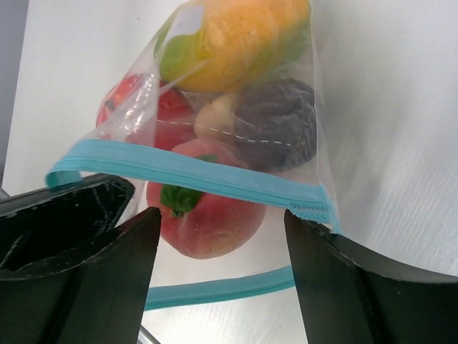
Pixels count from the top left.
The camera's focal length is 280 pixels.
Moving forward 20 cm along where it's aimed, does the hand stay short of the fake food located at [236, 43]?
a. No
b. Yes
a.
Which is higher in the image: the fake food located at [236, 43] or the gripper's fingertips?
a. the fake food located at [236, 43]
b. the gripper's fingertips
a.
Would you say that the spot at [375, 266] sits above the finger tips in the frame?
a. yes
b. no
b.
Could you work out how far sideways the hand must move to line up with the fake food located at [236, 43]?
right 0.8 cm
